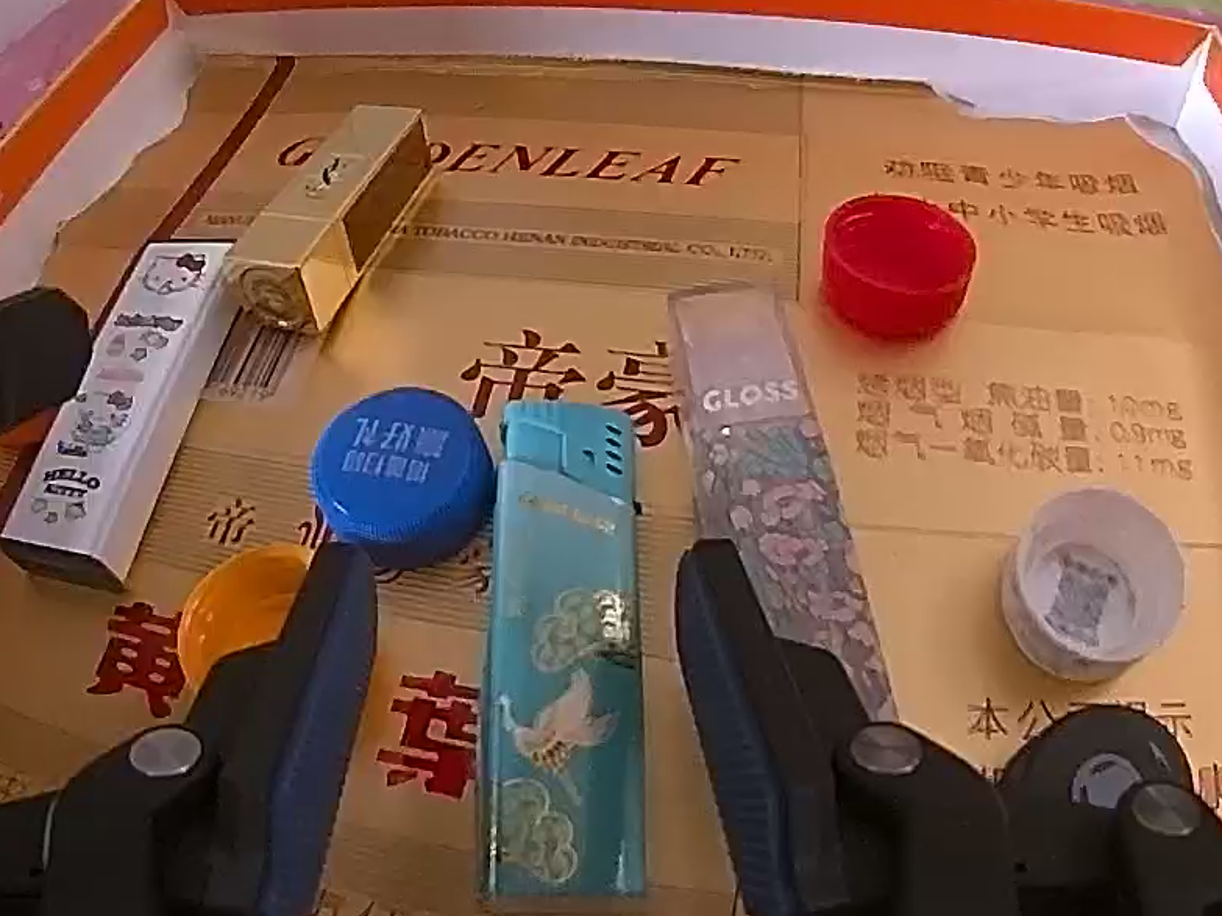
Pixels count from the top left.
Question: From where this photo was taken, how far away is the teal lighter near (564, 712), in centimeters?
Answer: about 12.4 centimeters

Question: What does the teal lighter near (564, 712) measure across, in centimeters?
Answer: about 2.2 centimeters

